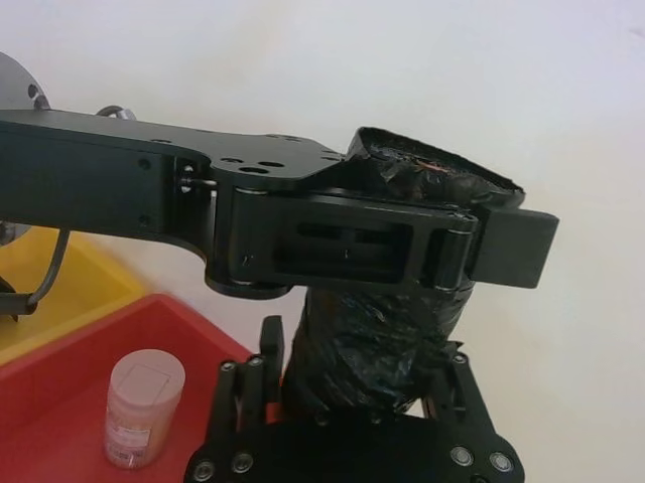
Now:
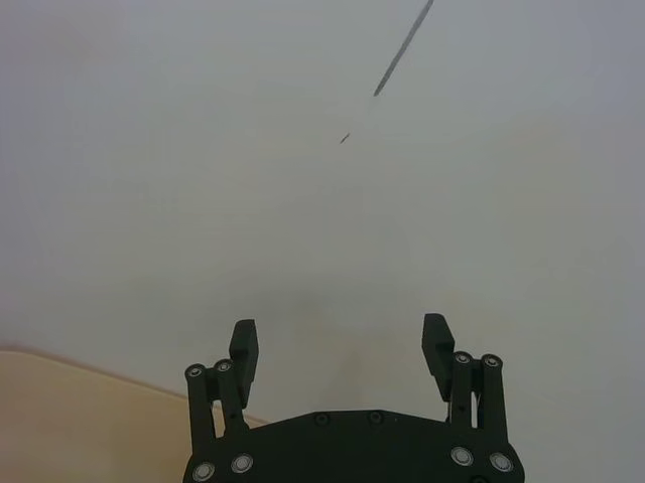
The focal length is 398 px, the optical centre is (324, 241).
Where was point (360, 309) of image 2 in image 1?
out of view
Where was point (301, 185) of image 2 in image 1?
out of view
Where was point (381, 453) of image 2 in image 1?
on the gripper
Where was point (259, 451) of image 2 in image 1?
on the gripper
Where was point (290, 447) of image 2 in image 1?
on the gripper
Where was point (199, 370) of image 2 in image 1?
on the gripper
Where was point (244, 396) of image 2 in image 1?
on the gripper
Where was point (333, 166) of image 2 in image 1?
out of view
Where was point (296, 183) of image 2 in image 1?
out of view
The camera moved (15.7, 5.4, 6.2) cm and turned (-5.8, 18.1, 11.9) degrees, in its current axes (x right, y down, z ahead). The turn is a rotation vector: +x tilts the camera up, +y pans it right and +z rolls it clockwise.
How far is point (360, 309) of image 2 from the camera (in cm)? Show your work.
Same point in image 1: out of view, so can't triangulate
Estimated depth ≈ 24.2 cm
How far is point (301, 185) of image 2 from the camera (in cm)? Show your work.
Same point in image 1: out of view, so can't triangulate
Estimated depth ≈ 21.1 cm
